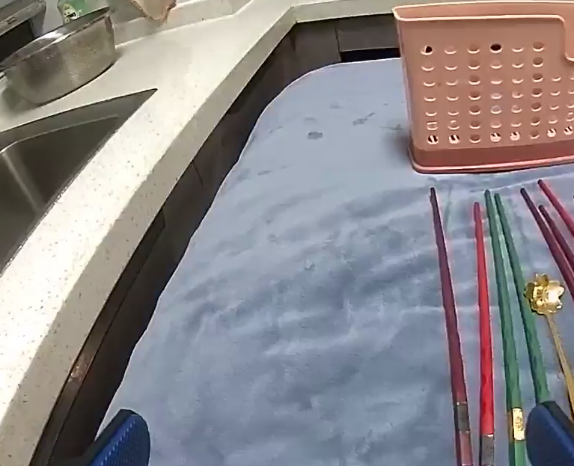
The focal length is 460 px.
- Find the blue cloth. Give the pixel, then the depth in centimeters. Return JSON.
- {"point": [297, 312], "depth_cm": 32.0}
- Give a pixel on any chopsticks, and its distance along the optical axis in centimeters. Return JSON.
- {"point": [514, 334], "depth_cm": 26.2}
- Is the gap between the camera and the surface at x=563, y=277 smaller than 40cm? Return JSON.
- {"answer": true}
- How far from the camera would you say the surface at x=384, y=90 is (centimeters)? Return JSON.
- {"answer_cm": 57.6}
